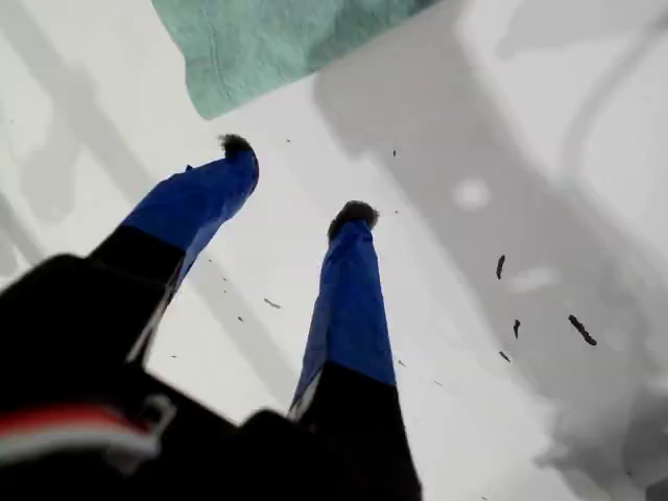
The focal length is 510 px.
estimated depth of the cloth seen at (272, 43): 8.7 in
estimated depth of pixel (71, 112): 12.2 in
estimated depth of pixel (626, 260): 7.7 in
